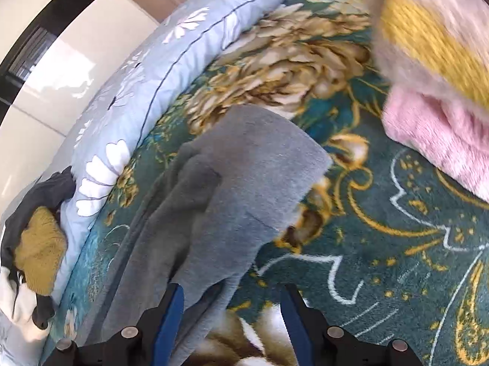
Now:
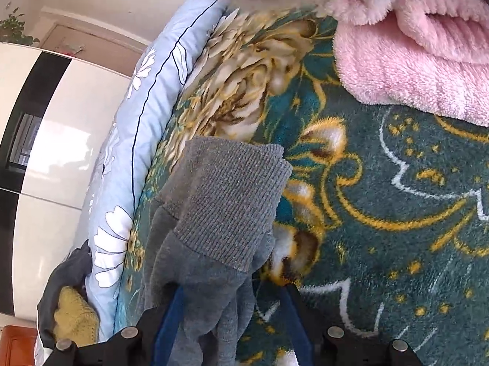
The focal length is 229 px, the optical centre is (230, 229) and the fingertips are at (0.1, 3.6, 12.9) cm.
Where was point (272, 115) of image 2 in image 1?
[309, 112]
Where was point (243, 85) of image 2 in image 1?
[288, 76]
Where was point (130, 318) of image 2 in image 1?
[102, 252]
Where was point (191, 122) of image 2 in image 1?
[224, 87]
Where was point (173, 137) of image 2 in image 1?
[199, 94]
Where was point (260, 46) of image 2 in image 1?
[315, 50]
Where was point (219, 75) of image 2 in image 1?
[265, 57]
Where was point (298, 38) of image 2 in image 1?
[352, 60]
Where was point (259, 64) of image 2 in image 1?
[309, 65]
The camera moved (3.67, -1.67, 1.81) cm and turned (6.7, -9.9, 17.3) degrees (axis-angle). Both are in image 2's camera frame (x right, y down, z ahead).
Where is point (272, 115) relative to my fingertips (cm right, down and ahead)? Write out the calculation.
In image 1: (309, 112)
Lens distortion: large, but it mostly cancels out here
With the camera's turn undone = (309, 112) rotated by (-6.7, 9.9, -17.3) degrees = (314, 114)
Disparity in x = 314 − 272 = 42 px
Pixels from centre = 314 − 230 = 84 px
Depth = (focal length × move right − pixels from centre × move ahead) ÷ disparity = (229 × 3.67 − 84 × 1.81) ÷ 42 = (840.43 − 152.04) ÷ 42 = 688.39 ÷ 42 = 16.4 cm
Right of the camera ≈ 3.3 cm
Down from the camera ≈ -9.2 cm
Offset = (right, down, depth) − fingertips = (3.3, -9.2, 16.4) − (0.1, 3.6, 12.9) = (3.2, -12.8, 3.5) cm
Is that point where the fingertips would close? no
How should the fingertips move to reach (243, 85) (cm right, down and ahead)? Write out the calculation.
In image 1: (288, 76)
Lens distortion: large, but it mostly cancels out here
With the camera's turn undone = (288, 76) rotated by (-6.7, 9.9, -17.3) degrees = (282, 91)
Disparity in x = 282 − 243 = 39 px
Pixels from centre = 282 − 230 = 52 px
Depth = (focal length × move right − pixels from centre × move ahead) ÷ disparity = (229 × 3.67 − 52 × 1.81) ÷ 39 = (840.43 − 94.12) ÷ 39 = 746.31 ÷ 39 = 19.1 cm
Right of the camera ≈ 1.2 cm
Down from the camera ≈ -14.1 cm
Offset = (right, down, depth) − fingertips = (1.2, -14.1, 19.1) − (0.1, 3.6, 12.9) = (1.1, -17.7, 6.2) cm
Is that point where the fingertips would close? no
